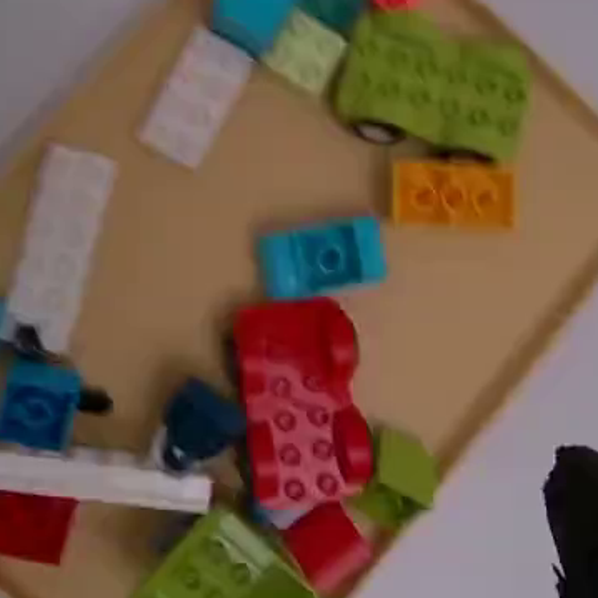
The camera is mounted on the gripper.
[INFO] longest extent of the blue brick at <323, 257>: 0.062 metres
[INFO] measured depth of the white bricks: 0.314 metres
[INFO] width of the yellow-orange brick at <452, 194> in scene: 0.031 metres
[INFO] object length the yellow-orange brick at <452, 194>: 0.064 metres
